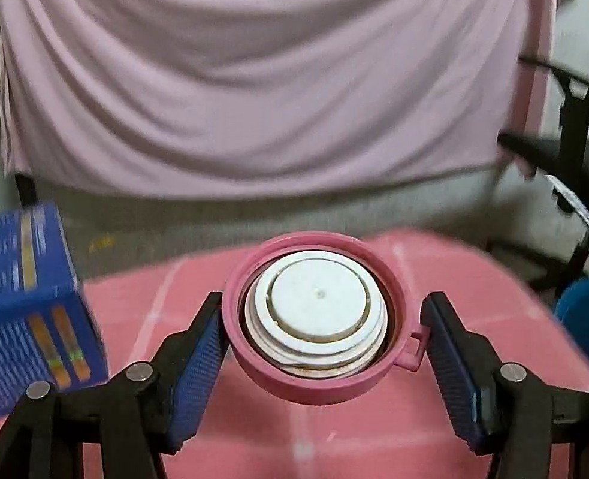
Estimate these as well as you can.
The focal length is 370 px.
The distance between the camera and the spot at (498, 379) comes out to seventy millimetres.
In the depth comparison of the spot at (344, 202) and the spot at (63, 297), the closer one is the spot at (63, 297).
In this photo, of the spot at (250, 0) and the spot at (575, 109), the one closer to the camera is the spot at (575, 109).
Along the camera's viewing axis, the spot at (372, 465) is one hundred sixty millimetres out.
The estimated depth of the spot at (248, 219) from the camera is one thousand one hundred ninety-seven millimetres.
